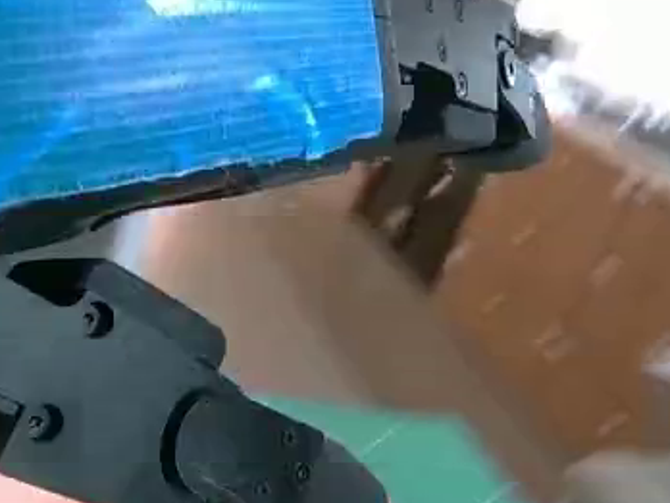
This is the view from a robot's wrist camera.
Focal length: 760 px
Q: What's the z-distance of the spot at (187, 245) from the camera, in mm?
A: I'd estimate 2254 millimetres.
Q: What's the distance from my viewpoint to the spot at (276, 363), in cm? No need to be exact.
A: About 180 centimetres.
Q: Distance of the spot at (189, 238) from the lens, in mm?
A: 2306 millimetres.
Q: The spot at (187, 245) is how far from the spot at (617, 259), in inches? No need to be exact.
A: 48 inches or so.
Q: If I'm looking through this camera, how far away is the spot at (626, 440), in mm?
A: Somewhere near 1849 millimetres.
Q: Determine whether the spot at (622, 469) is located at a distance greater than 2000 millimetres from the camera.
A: No.
